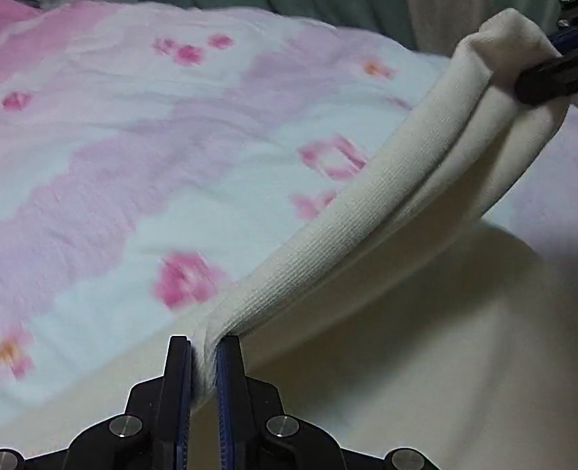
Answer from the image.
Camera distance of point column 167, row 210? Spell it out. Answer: three hundred eighty-three millimetres
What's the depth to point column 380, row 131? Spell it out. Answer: four hundred forty-seven millimetres
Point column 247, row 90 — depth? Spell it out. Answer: five hundred fourteen millimetres
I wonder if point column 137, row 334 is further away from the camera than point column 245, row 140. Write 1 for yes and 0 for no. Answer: 0
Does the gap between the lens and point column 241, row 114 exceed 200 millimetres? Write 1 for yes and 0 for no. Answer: 1
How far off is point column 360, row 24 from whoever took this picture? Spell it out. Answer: one thousand three hundred fifty-eight millimetres
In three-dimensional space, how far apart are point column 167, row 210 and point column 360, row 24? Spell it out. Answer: one thousand two hundred ninety-nine millimetres
